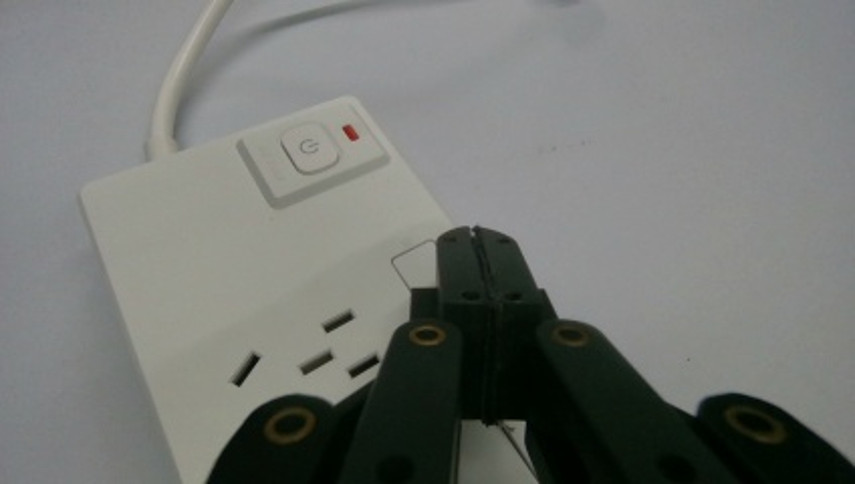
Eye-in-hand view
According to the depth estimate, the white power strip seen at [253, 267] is 4 inches from the camera.
